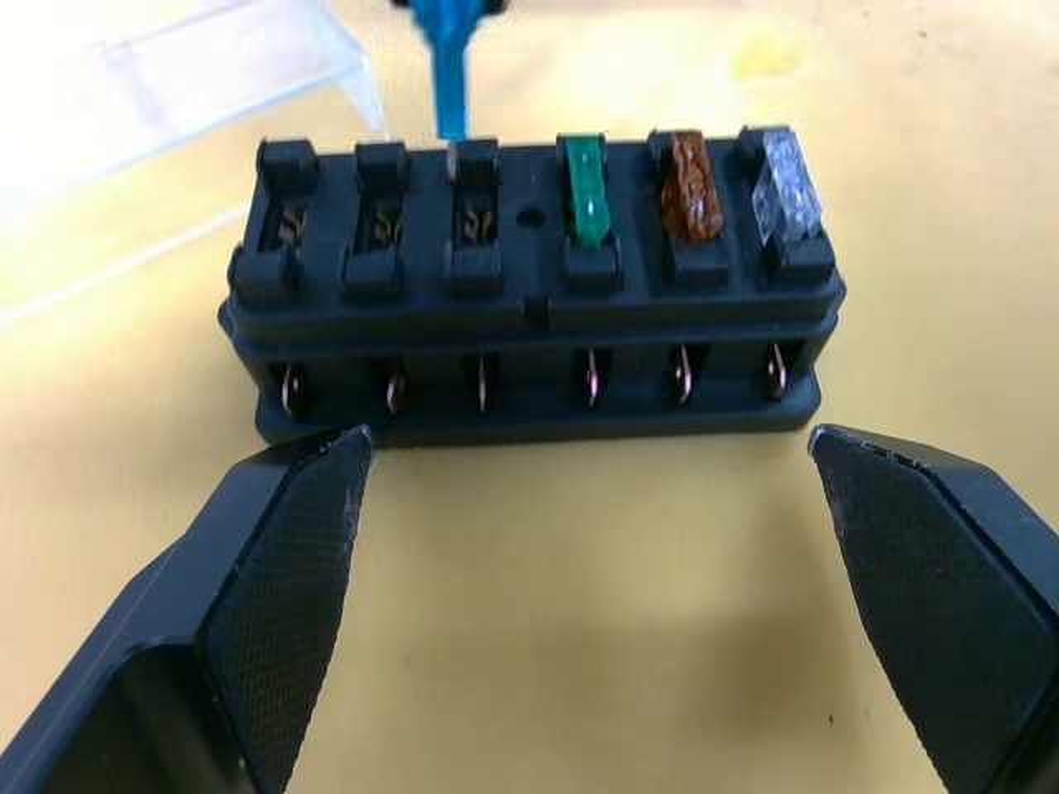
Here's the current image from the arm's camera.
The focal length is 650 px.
What's the biggest dimension of the black fuse box at (421, 296) (centimeters)? Use a full sentence.
The object referred to as the black fuse box at (421, 296) is roughly 9 centimeters long.
Can you estimate how wide the black fuse box at (421, 296) actually is (centimeters)? Use a full sentence.
The black fuse box at (421, 296) has a width of 5 centimeters.
Not the pixel distance, the real one: how far is the green fuse at (583, 149) from the black fuse box at (421, 296) (centimeters)? Use a full sentence.
Between the green fuse at (583, 149) and the black fuse box at (421, 296), the distance is 4 centimeters.
